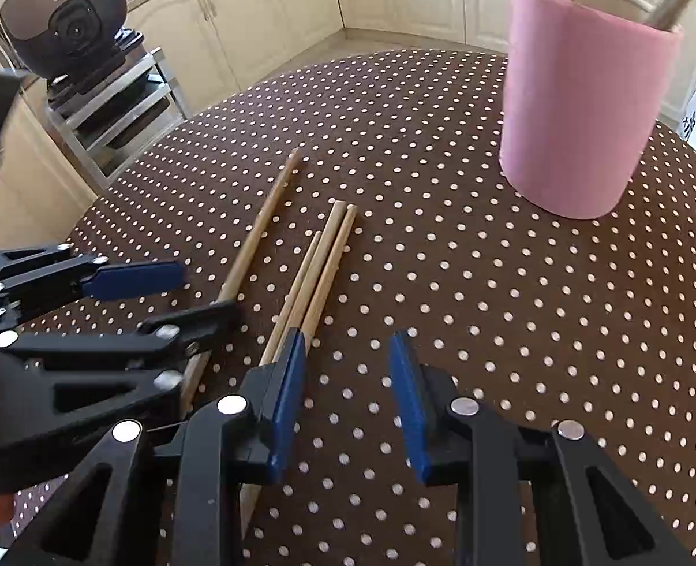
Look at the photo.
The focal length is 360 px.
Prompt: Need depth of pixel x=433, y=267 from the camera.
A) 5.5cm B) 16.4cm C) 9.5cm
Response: B) 16.4cm

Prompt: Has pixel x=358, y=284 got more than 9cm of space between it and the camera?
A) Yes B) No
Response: A) Yes

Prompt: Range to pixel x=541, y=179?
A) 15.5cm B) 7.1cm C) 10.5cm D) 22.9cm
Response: A) 15.5cm

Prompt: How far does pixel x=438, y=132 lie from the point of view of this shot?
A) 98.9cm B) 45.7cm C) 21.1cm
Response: C) 21.1cm

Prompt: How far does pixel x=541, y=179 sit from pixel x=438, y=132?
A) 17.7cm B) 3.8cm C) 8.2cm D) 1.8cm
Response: C) 8.2cm

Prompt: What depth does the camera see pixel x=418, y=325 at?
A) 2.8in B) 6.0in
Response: B) 6.0in

